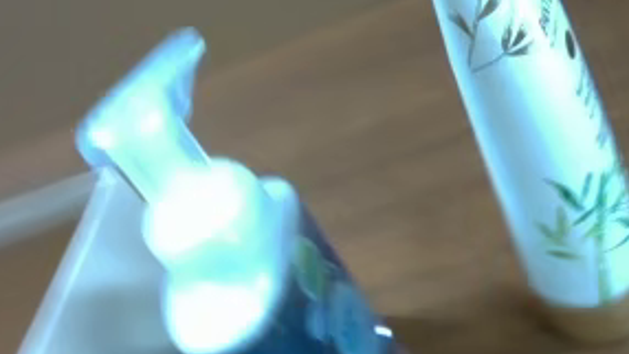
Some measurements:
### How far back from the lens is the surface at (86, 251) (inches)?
12

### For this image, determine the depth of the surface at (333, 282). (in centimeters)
28

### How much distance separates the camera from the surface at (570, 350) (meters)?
0.28

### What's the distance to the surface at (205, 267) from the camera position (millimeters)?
240

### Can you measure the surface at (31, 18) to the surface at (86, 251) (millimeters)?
407

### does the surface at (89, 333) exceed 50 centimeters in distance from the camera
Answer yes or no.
no

